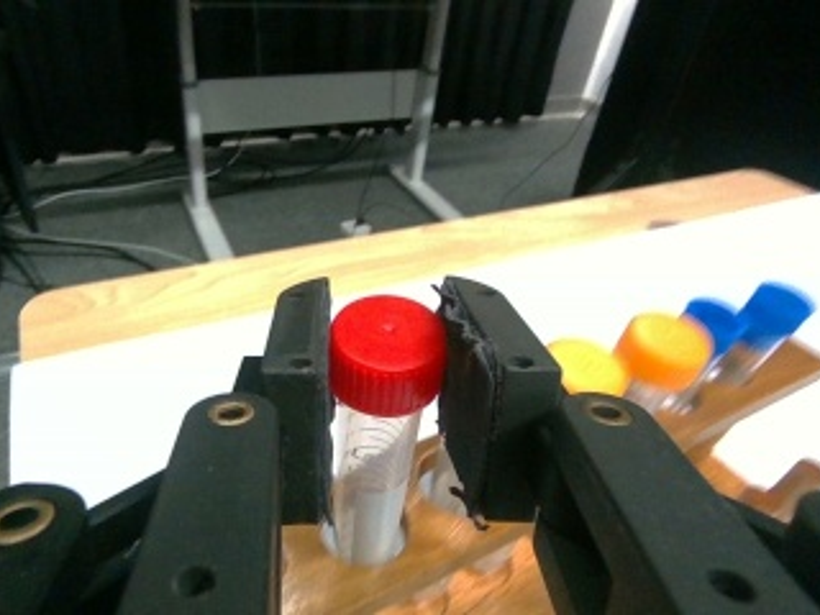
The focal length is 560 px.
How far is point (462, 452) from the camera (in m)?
0.09
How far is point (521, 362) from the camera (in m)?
0.08
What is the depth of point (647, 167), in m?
1.45
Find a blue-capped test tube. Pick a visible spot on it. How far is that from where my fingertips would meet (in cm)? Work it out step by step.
Where the fingertips would meet: pixel (384, 340), depth ≈ 11.2 cm
Blue-capped test tube: pixel (780, 308), depth ≈ 17.1 cm
Ahead = object depth - fingertip depth = 17.1 - 11.2 = 5.9 cm
Right of the fingertips ≈ 12.9 cm
Down from the fingertips ≈ -0.6 cm
Total distance = sqrt(ahead^2 + right^2 + down^2) = sqrt(5.9^2 + 12.9^2 + (-0.6)^2) = 14.2 cm
